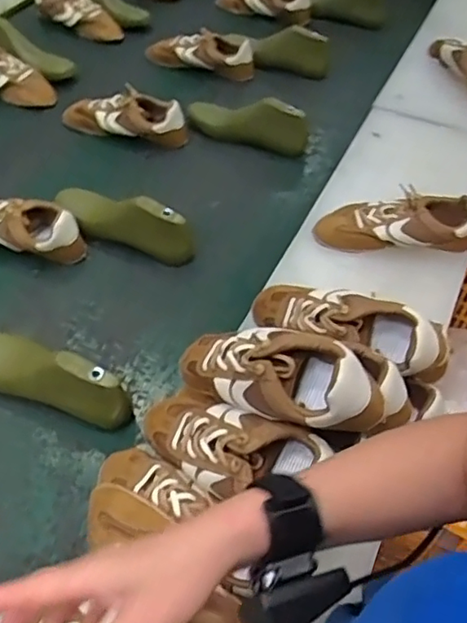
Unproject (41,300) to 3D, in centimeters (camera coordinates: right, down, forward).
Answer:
(-26.6, -1.4, 82.4)

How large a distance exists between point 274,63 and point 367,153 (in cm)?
34.7

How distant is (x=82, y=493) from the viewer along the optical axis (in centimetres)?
64.4

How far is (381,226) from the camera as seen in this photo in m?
0.839

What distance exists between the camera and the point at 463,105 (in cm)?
118.5

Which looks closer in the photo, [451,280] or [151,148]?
[451,280]

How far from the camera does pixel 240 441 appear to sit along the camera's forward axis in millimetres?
539

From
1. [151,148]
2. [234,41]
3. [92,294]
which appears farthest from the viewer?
[234,41]

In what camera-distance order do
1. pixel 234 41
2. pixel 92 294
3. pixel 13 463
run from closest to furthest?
pixel 13 463
pixel 92 294
pixel 234 41

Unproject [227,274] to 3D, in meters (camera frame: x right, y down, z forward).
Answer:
(-0.009, -0.054, 0.890)

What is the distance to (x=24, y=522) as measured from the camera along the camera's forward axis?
2.036ft

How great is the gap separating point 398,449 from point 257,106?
2.611ft

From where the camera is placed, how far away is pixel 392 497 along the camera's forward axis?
0.375m

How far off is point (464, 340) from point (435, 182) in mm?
330

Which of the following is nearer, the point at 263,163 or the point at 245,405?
the point at 245,405

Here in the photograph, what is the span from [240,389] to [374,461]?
0.205 m

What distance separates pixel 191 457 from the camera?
0.569m

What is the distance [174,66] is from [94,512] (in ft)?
3.287

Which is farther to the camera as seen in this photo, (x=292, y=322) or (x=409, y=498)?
(x=292, y=322)

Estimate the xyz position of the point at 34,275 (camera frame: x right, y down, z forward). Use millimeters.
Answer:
(-284, -51, 851)

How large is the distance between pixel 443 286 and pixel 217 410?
0.461 meters

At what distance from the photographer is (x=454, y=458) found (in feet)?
1.239

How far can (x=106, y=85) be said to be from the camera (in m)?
1.276
